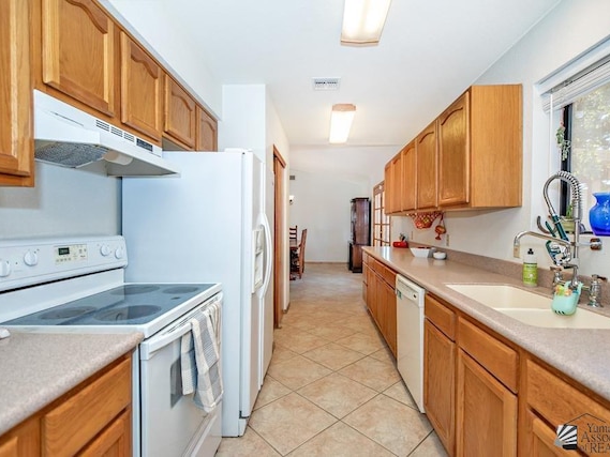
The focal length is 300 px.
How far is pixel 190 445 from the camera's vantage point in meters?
1.34

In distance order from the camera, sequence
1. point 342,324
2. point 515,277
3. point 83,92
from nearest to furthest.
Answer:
1. point 83,92
2. point 515,277
3. point 342,324

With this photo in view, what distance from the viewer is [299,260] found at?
6719mm

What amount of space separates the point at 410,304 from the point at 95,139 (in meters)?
1.88

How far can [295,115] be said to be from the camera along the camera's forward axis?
347 centimetres

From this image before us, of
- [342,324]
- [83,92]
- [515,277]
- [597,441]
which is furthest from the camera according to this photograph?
[342,324]

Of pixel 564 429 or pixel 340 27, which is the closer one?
pixel 564 429

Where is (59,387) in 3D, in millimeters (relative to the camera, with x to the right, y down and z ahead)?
(-549, 358, 699)

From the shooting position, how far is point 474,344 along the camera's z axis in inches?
48.7

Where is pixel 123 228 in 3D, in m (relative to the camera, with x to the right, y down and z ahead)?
(-1.03, 0.00, 1.76)

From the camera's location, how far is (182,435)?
1.27 metres

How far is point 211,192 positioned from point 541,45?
2094 mm

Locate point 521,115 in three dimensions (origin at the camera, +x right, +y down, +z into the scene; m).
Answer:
(1.34, -0.70, 1.83)

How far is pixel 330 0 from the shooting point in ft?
5.41

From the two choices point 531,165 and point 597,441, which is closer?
point 597,441

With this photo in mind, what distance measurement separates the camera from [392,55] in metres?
2.16

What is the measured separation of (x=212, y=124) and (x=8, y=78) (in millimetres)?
1794

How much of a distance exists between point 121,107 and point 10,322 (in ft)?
3.16

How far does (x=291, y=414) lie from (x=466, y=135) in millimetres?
2093

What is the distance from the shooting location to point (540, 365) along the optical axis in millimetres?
874

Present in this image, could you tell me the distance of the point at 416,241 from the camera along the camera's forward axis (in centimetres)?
409

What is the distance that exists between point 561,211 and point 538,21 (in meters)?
1.12

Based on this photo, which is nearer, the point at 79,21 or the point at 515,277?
the point at 79,21
